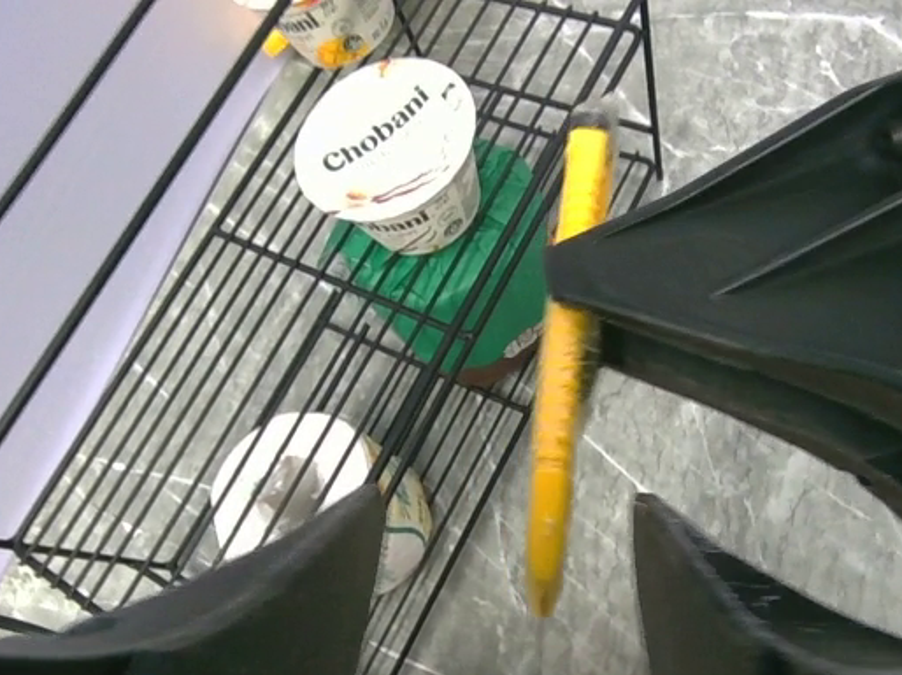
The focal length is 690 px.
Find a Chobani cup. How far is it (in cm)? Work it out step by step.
Position in the image: (334, 34)
Opposite edges: (283, 34), (386, 34)
Size in pixels = 386 − 283 = 103 px
Real size ≈ 6.1 cm
Distance from the camera = focal length × real size ÷ size in pixels = 690 × 6.1 ÷ 103 = 40.9 cm
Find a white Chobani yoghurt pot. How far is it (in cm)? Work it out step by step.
Position in the image: (385, 162)
Opposite edges: (387, 60), (387, 248)
Size in pixels = 248 − 60 = 188 px
Real size ≈ 9.3 cm
Distance from the camera = focal length × real size ÷ size in pixels = 690 × 9.3 ÷ 188 = 34.1 cm
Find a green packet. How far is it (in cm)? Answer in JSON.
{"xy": [385, 272], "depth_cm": 38.2}
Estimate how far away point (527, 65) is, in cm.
57.9
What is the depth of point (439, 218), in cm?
34.3
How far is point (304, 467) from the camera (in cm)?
38.0
